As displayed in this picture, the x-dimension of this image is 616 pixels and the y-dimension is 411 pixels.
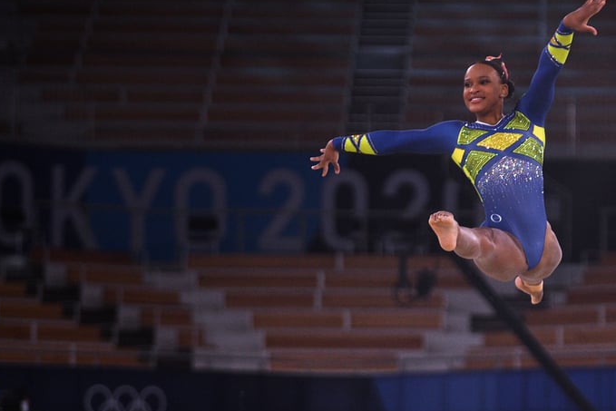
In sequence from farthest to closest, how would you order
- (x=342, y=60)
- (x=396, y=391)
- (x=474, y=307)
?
1. (x=342, y=60)
2. (x=474, y=307)
3. (x=396, y=391)

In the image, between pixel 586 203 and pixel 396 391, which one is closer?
pixel 396 391

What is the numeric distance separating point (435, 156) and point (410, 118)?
1.96 feet

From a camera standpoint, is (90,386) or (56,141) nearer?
(90,386)

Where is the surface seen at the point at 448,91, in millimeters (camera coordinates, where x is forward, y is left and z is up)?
(33629, -1917, 1558)

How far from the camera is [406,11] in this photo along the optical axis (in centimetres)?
3756

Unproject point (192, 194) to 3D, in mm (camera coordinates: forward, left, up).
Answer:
(32335, 1511, 143)

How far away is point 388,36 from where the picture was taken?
36308mm

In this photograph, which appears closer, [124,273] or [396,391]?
[396,391]

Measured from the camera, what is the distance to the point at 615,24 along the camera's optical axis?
3576cm

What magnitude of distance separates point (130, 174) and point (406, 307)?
17.6 ft

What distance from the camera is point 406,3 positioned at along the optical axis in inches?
1488

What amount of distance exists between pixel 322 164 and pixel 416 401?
1231 cm

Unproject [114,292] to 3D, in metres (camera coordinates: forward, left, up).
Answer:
(29.37, 2.30, -1.04)

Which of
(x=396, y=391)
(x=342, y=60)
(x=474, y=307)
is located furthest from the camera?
(x=342, y=60)

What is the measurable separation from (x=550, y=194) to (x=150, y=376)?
761 centimetres

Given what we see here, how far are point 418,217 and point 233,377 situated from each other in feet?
17.6

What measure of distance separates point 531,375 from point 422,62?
11.2m

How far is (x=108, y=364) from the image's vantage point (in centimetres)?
2689

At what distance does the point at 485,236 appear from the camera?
1212 centimetres

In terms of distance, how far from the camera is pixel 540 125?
42.0ft

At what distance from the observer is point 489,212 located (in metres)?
12.7

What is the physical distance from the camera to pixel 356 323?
2842 centimetres
